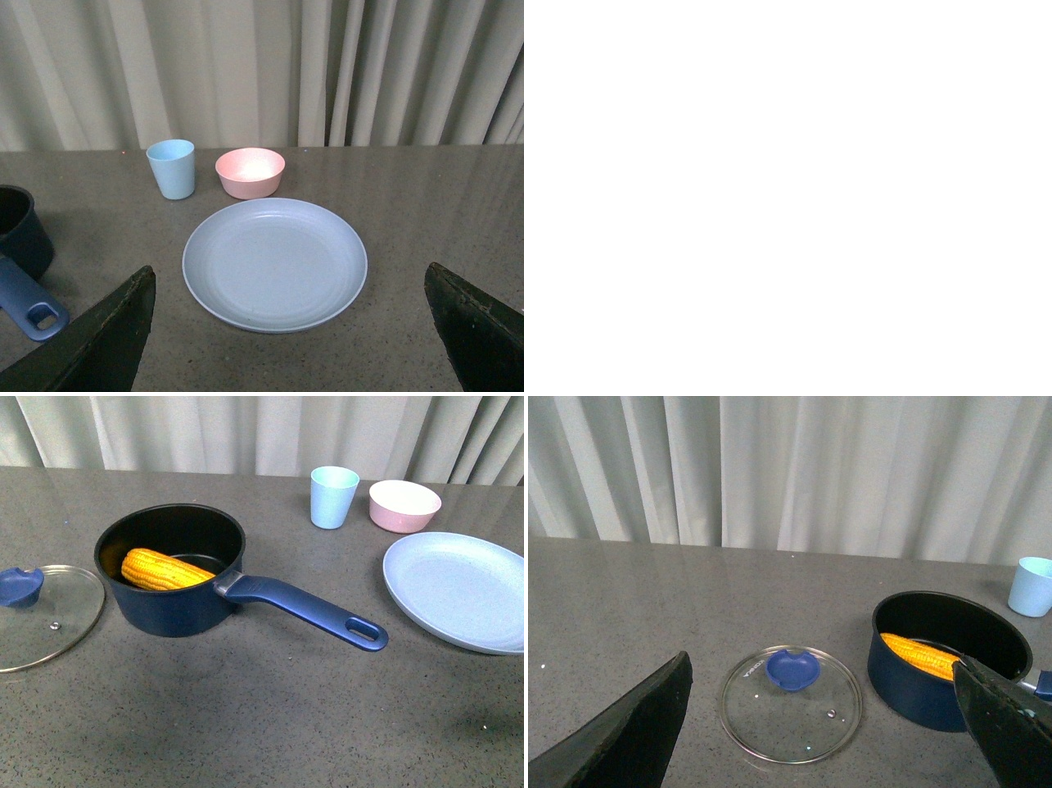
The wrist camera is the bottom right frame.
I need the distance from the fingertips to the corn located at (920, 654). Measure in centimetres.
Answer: 30.6 centimeters
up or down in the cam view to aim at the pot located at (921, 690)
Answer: down
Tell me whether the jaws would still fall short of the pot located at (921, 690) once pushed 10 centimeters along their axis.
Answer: yes
